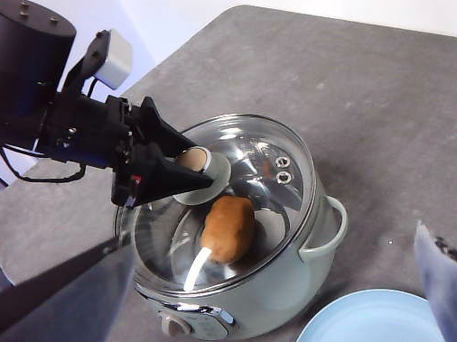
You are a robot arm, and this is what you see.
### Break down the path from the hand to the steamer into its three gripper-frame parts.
Left 25 mm / down 212 mm / forward 220 mm

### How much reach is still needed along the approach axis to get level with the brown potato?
298 mm

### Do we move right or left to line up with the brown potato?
Left

